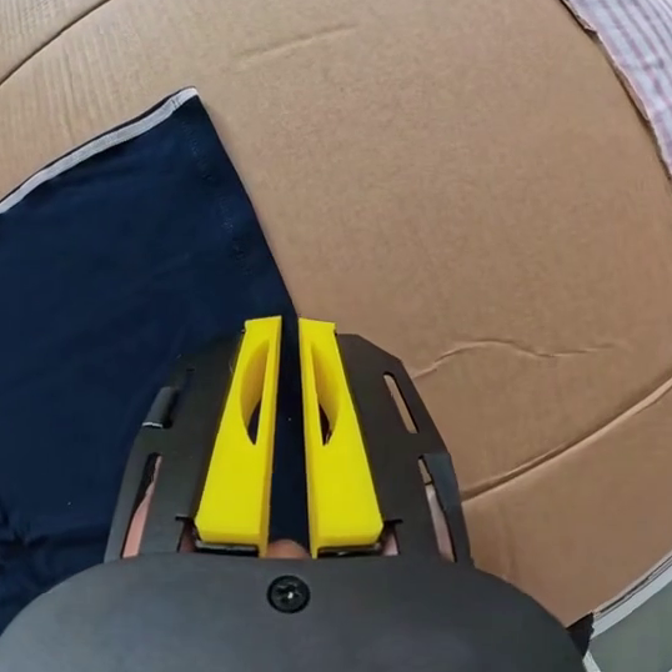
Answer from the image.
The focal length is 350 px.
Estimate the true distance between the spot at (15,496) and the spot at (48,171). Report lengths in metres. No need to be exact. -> 0.44 meters
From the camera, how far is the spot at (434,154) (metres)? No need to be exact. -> 0.30 meters
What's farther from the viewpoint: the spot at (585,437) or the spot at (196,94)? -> the spot at (585,437)
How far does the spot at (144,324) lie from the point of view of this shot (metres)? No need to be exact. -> 0.31 meters
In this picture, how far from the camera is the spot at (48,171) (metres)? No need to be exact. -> 0.28 meters
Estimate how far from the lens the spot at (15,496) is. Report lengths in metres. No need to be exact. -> 0.33 meters
